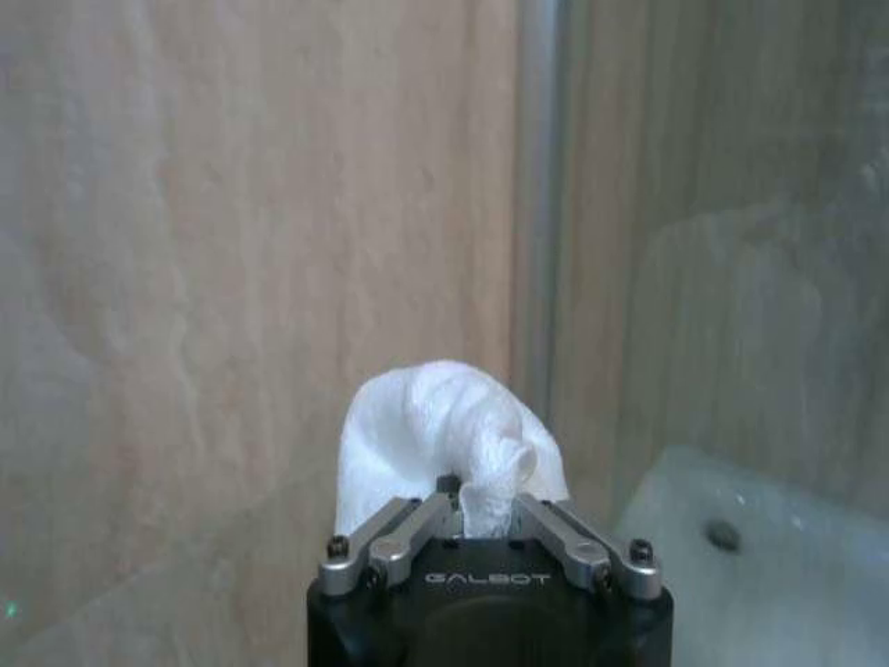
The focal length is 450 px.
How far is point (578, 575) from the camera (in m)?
0.131
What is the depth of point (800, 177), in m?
0.375
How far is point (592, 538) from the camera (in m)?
0.148
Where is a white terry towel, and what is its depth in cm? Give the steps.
Pixel: (424, 423)
Endpoints: (341, 446), (559, 451)
Apparent span = sqrt((559 - 341)**2 + (451 - 446)**2) = 218 px
Actual span ~ 10.8 cm
Distance = focal length * actual span / apparent span = 450 * 10.8 / 218 = 22.3 cm
